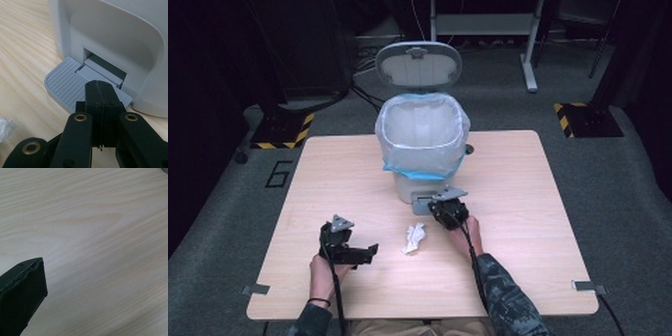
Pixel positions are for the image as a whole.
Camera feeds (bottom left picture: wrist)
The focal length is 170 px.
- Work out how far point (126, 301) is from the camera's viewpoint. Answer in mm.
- around 130 mm
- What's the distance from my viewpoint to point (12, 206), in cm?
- around 18 cm
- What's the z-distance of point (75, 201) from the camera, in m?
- around 0.18 m
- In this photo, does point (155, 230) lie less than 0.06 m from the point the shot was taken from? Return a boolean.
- false
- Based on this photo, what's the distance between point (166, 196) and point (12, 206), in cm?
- around 16 cm
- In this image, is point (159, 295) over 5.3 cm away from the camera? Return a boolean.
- true
